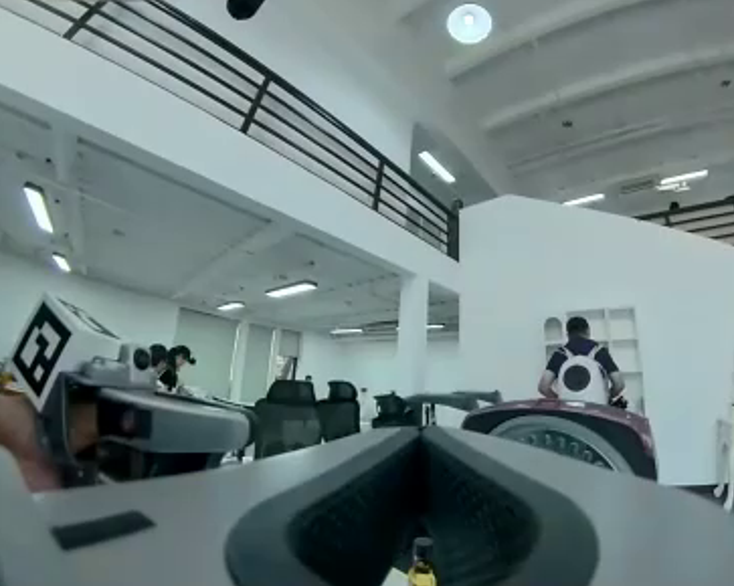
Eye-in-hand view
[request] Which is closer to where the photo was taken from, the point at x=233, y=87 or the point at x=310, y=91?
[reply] point at x=233, y=87
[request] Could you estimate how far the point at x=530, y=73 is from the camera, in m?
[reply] 4.14
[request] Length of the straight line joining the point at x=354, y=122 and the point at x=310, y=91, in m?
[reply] 0.66
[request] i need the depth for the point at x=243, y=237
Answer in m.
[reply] 3.40
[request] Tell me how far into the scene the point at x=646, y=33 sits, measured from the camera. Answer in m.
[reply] 2.60
